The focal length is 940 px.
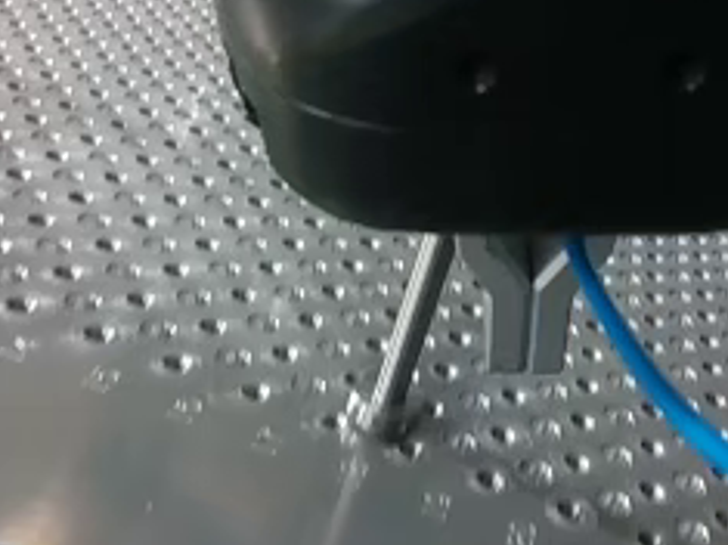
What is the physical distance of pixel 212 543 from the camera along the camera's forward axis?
185 mm

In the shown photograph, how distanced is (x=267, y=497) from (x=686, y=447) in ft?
0.405

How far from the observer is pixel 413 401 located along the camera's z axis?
0.243 meters

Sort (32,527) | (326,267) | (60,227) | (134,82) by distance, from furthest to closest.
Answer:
(134,82) → (326,267) → (60,227) → (32,527)

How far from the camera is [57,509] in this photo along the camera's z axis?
7.23 inches

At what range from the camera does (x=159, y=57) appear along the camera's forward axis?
425 millimetres

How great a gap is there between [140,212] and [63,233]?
0.029 meters

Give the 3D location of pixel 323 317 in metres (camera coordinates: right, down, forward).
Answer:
(-0.011, 0.013, 0.269)

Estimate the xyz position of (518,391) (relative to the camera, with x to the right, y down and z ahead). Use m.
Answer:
(0.043, 0.033, 0.260)

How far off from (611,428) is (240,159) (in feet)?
0.560

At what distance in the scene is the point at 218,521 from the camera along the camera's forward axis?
19.0 centimetres

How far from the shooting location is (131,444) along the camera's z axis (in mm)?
204

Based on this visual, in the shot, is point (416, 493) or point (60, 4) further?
point (60, 4)

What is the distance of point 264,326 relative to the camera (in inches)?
10.26

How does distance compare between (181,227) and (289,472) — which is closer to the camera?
(289,472)

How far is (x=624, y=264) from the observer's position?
0.360 meters

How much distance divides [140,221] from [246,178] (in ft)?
0.180
